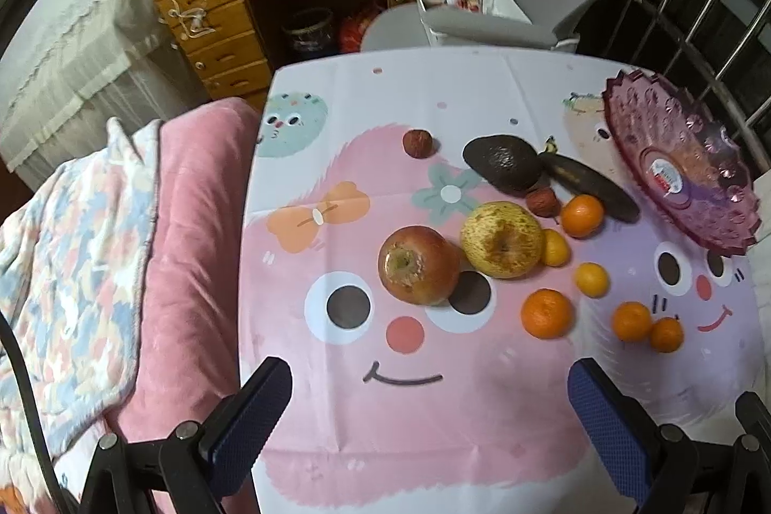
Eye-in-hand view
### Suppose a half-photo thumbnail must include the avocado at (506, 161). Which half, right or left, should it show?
right

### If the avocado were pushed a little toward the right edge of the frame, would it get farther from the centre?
yes

